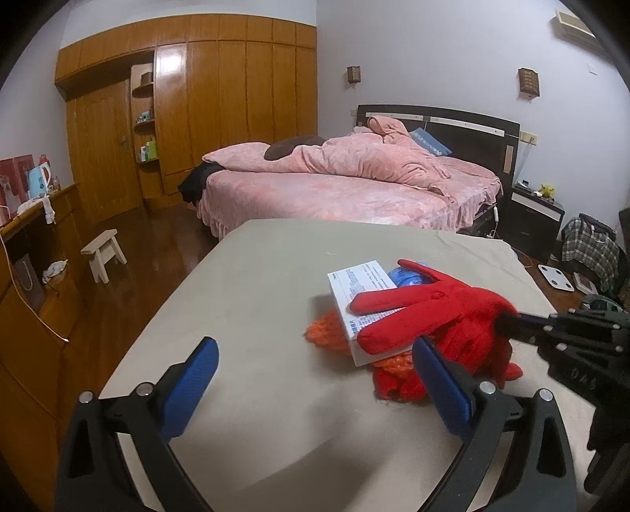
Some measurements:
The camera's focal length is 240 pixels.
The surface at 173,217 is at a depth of 212.7 cm.
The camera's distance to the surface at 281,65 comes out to 241.7 cm.
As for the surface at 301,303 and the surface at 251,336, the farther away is the surface at 301,303.
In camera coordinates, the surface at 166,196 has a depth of 242.9 cm.
